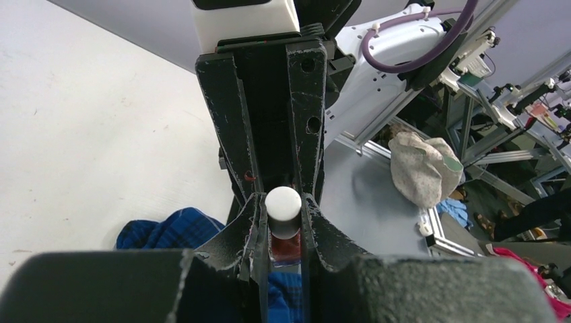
Query: Align with the blue plaid sleeve near 189,228: left or right?
Result: left
